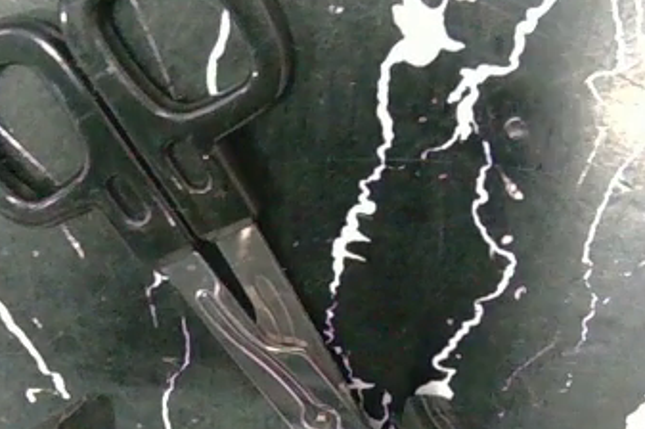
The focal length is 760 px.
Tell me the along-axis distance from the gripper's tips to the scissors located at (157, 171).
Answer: about 2.0 cm
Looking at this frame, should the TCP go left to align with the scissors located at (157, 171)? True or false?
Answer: true
